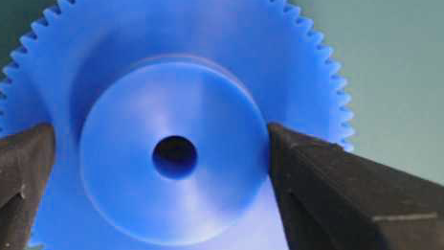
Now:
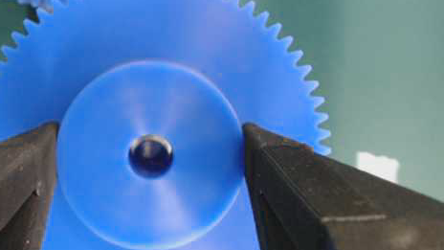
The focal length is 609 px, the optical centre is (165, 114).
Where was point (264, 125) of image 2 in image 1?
moved
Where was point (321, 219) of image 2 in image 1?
on the gripper
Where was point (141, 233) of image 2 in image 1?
moved
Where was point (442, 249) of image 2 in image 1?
on the gripper
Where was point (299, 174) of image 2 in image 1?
on the gripper
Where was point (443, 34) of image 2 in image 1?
out of view
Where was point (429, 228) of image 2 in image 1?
on the gripper
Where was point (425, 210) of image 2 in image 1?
on the gripper
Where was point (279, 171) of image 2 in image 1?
on the gripper
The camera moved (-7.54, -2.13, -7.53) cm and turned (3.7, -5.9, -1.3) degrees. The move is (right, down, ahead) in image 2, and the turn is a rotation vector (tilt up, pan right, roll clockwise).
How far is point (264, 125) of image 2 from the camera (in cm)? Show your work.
In image 1: it moved, so can't triangulate
Depth by eye ~ 15.9 cm
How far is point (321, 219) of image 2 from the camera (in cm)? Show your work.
In image 1: it moves with the camera, so can't triangulate
Depth by eye ~ 8.7 cm
